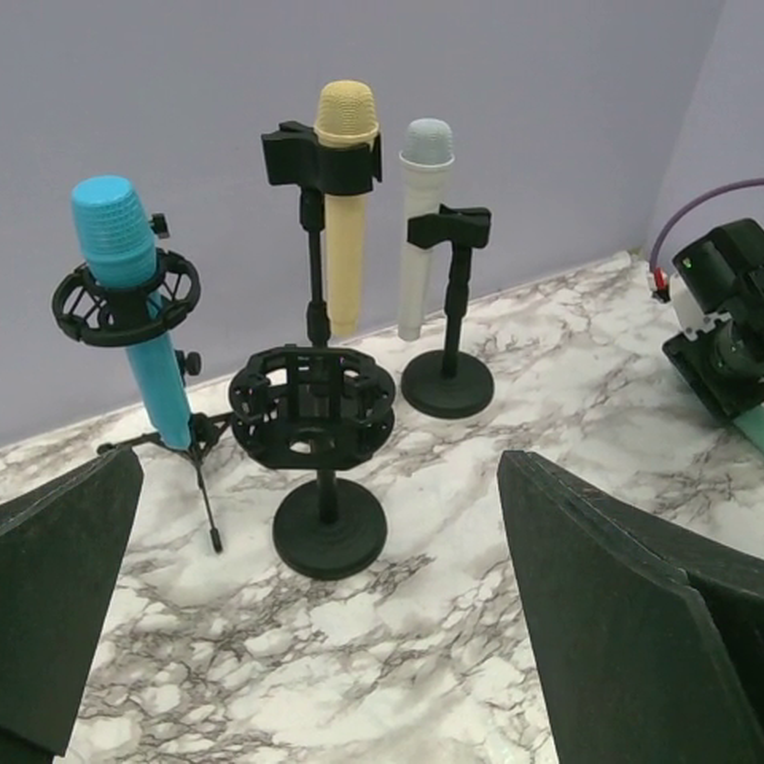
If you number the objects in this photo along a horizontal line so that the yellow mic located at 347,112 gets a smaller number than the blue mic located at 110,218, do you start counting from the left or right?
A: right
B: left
A: right
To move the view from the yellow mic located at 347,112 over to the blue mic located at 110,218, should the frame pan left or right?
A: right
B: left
B: left
